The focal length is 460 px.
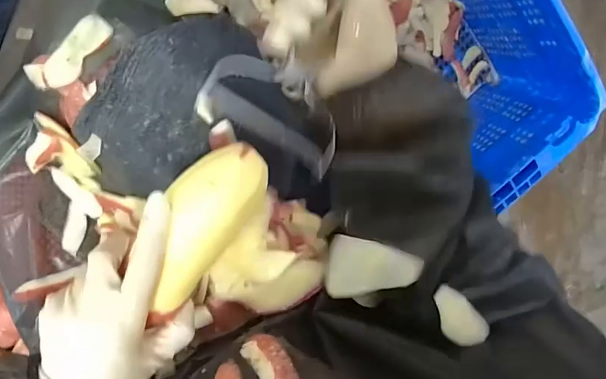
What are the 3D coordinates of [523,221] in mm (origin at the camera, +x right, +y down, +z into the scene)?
(488, 64, 919)

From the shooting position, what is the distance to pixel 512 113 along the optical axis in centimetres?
65.8

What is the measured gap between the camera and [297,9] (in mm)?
275

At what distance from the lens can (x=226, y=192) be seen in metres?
0.274

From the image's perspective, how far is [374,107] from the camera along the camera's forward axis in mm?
282

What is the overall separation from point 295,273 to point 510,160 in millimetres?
384

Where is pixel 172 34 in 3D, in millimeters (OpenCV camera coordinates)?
(-99, -124, 339)

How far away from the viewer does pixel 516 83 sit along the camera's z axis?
721 millimetres

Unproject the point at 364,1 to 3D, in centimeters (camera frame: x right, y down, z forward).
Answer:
(4.4, -11.8, 27.5)

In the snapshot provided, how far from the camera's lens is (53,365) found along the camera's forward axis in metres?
0.251

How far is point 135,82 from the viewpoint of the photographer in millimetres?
314

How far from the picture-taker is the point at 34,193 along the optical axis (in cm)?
36.2

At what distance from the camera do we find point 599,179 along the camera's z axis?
0.875 m
